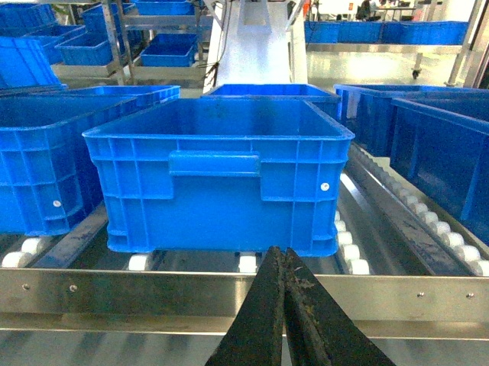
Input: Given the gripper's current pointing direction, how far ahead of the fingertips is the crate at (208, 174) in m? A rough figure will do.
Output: 0.23
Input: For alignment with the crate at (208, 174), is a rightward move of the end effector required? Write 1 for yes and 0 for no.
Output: 0
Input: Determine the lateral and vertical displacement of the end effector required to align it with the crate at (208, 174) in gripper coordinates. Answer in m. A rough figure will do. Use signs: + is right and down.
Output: -0.06, 0.09
